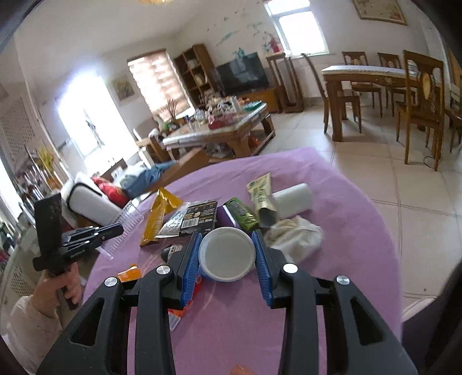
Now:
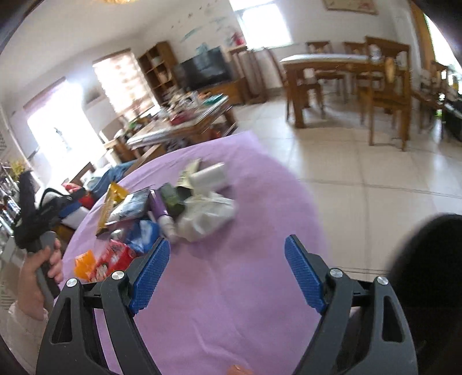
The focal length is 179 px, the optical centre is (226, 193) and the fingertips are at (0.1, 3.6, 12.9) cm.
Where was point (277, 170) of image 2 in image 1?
[358, 196]
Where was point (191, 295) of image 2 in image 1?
[277, 329]
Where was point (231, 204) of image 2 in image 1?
[319, 231]
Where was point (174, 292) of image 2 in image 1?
[260, 326]
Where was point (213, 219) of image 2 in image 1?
[305, 248]
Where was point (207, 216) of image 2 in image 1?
[301, 245]
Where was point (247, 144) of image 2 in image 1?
[320, 162]
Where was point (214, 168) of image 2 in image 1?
[298, 190]
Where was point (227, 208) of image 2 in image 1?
[317, 236]
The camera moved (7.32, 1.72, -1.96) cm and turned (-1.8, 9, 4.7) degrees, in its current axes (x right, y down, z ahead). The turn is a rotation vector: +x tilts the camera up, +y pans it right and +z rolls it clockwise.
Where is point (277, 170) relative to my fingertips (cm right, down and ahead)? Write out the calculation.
In image 1: (358, 196)
Lens distortion: too large to triangulate
Estimated depth ≈ 23.4 cm
Right of the camera ≈ 6.8 cm
Down from the camera ≈ -3.1 cm
From the fingertips = (right, down, depth) − fingertips = (6.8, -3.1, 23.4) − (0.1, 3.6, 12.9) = (6.7, -6.7, 10.5) cm
Is that point where the fingertips would close? no
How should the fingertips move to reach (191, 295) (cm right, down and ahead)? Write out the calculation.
In image 1: (277, 329)
Lens distortion: too large to triangulate
Estimated depth ≈ 15.6 cm
Right of the camera ≈ -3.5 cm
Down from the camera ≈ 10.3 cm
From the fingertips = (right, down, depth) − fingertips = (-3.5, 10.3, 15.6) − (0.1, 3.6, 12.9) = (-3.6, 6.7, 2.7) cm
Is that point where the fingertips would close? no
